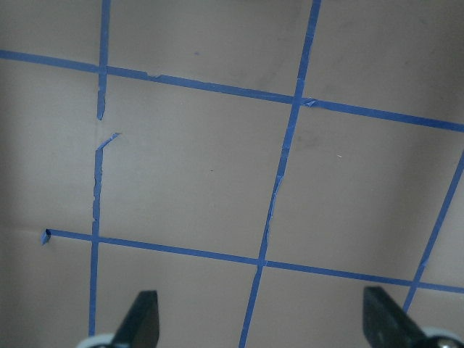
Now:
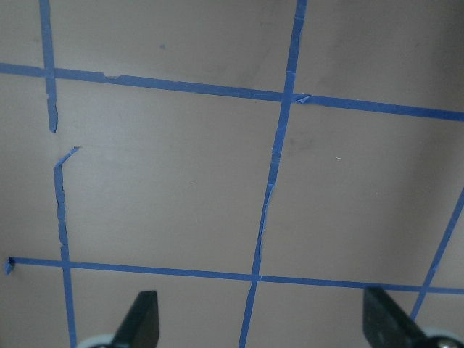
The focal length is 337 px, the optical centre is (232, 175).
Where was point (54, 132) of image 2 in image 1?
[100, 119]
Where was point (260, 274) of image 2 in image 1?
[266, 259]
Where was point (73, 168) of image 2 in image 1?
[112, 151]
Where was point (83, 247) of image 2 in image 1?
[112, 223]
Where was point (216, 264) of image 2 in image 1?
[227, 247]
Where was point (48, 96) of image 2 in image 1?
[99, 88]
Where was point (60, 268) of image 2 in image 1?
[90, 242]
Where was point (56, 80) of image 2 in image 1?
[108, 75]
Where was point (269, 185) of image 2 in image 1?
[278, 176]
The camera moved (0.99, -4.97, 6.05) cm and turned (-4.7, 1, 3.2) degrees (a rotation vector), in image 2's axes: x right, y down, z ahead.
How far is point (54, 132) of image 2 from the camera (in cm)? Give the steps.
In image 1: (100, 119)
Lens distortion: small
Without the rotation = (100, 119) rotated by (4.7, -1, -3.2) degrees = (87, 98)
Shift in y = 98 − 132 = -34 px
Pixels from centre = 98 − 175 = -77 px
Depth = (focal length × move down − pixels from centre × move ahead) / shift = (337 × (-4.97) − (-77) × 6.05) / (-34) = (-1674.89 − (-465.85)) / (-34) = -1209.04 / (-34) = 35.6 cm
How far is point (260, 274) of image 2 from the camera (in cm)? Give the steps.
In image 1: (266, 259)
Lens distortion: small
Without the rotation = (266, 259) rotated by (4.7, -1, -3.2) degrees = (263, 228)
Shift in y = 228 − 274 = -46 px
Pixels from centre = 228 − 175 = 53 px
Depth = (focal length × move down − pixels from centre × move ahead) / shift = (337 × (-4.97) − 53 × 6.05) / (-46) = (-1674.89 − 320.65) / (-46) = -1995.54 / (-46) = 43.4 cm
